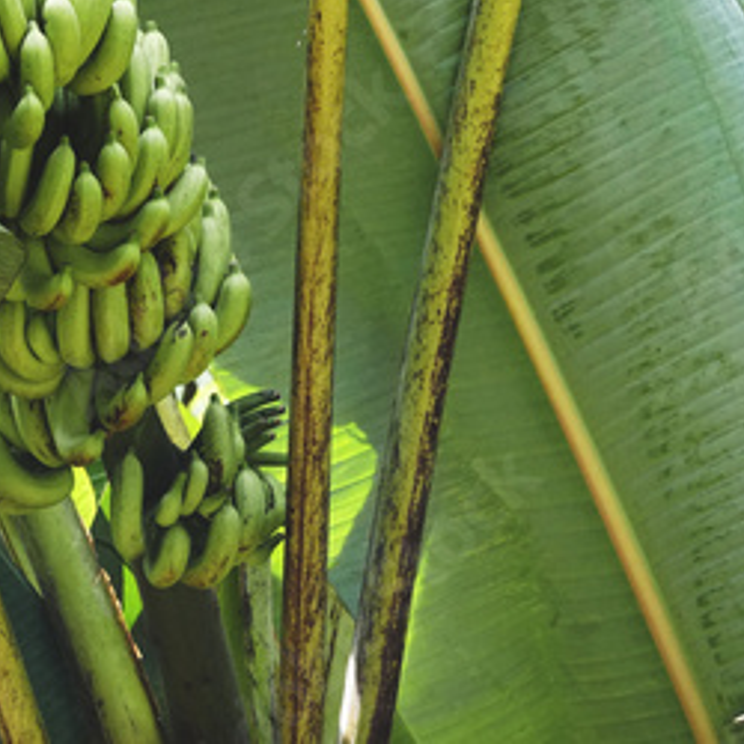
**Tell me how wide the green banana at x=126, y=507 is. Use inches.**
1.6 inches

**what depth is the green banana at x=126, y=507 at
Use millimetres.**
2720 millimetres

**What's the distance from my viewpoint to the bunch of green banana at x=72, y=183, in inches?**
100.7 inches

